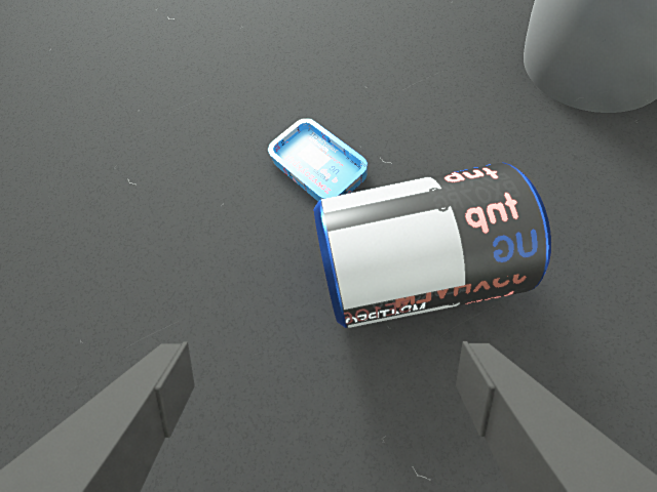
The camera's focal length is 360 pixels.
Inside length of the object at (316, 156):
66 mm
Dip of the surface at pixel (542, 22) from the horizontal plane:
85 deg
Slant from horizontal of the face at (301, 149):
0 deg
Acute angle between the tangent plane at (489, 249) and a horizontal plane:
36 deg
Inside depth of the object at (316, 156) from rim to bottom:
8 mm
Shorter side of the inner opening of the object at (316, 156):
38 mm
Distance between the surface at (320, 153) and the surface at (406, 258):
144 mm
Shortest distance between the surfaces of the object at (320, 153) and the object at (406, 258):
27 mm
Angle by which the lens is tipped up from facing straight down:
25 deg
